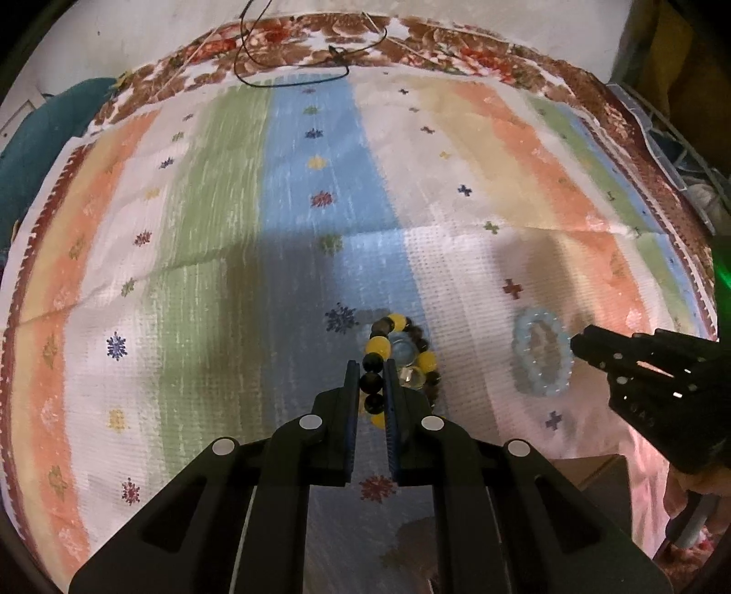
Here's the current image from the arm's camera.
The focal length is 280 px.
Please report the distance between the lens and pixel (523, 280). Report lengths in inches. Answer in a sentence. The photo places pixel (523, 280) at a depth of 9 in.
Order pixel (595, 198) and pixel (193, 171) by distance to the camera: which is closest? Answer in a sentence. Of pixel (595, 198) and pixel (193, 171), the shallower in depth is pixel (193, 171).
How much distance separates the camera from pixel (429, 238), in inches? Answer in a sentence. From the lens, pixel (429, 238) is about 9 in away.
Pixel (232, 172) and pixel (198, 426): which one is nearer to the camera? Answer in a sentence. Comparing pixel (232, 172) and pixel (198, 426), the smaller distance from the camera belongs to pixel (198, 426).
How far does the camera sit from pixel (426, 267), in inches? Answer in a sentence. The camera is separated from pixel (426, 267) by 8 in.
Checking: how far is pixel (429, 238) from pixel (232, 172), in inches? Answer in a sentence. The distance separating pixel (429, 238) and pixel (232, 172) is roughly 8 in.
